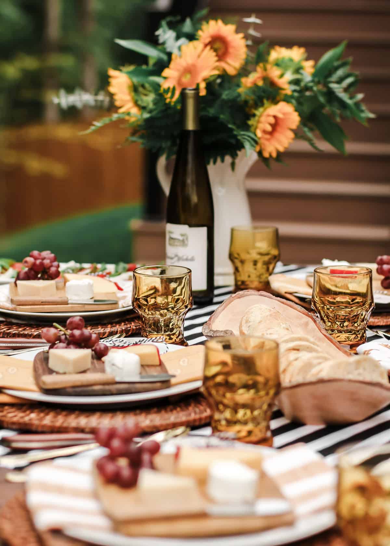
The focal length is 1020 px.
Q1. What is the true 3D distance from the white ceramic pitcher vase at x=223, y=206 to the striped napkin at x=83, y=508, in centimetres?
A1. ~95.8 centimetres

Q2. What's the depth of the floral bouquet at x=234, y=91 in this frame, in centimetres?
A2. 168.3 centimetres or so.

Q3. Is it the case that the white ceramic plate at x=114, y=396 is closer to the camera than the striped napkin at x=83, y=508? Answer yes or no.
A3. No

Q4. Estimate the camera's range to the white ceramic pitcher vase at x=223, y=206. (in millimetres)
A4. 1788 millimetres.

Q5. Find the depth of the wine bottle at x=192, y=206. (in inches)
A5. Somewhere near 66.5 inches.

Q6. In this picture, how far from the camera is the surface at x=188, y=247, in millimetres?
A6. Depth: 1571 millimetres.

